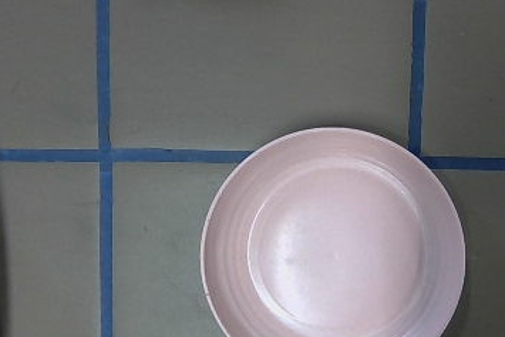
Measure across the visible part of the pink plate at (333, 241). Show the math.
True span ~ 19.9 cm
Edge pixels: (202, 258), (464, 258)
Span in the image = 464 - 202 = 262 px
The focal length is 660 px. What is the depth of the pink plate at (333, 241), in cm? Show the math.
Depth = focal length * true span / span in the image = 660 * 19.9 / 262 = 50.1 cm
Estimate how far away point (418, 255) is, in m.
0.519
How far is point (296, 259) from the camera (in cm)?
52.1
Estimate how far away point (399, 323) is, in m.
0.519
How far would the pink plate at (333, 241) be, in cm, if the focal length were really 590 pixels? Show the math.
Depth = focal length * true span / span in the image = 590 * 19.9 / 262 = 44.8 cm
